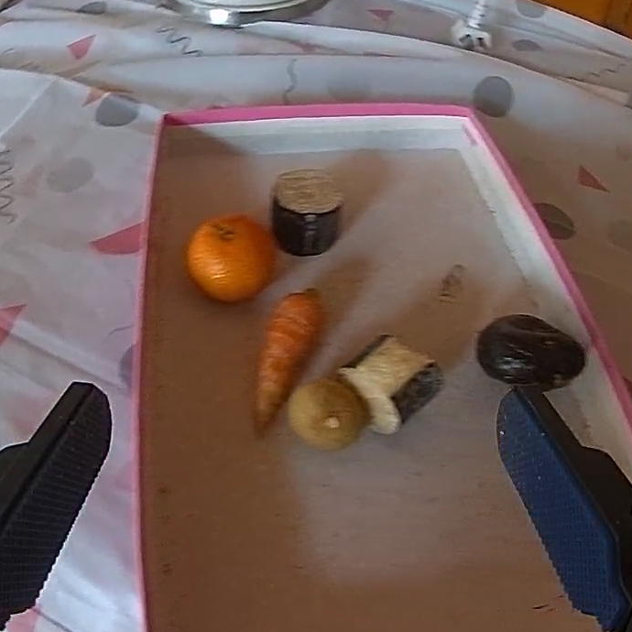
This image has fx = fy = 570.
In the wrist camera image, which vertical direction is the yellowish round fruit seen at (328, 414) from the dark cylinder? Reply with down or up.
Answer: down
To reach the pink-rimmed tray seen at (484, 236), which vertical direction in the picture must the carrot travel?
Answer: up
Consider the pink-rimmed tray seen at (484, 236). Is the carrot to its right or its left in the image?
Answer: left
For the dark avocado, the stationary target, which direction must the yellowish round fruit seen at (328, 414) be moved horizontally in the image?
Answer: right
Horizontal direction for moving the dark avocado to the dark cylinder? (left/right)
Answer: left
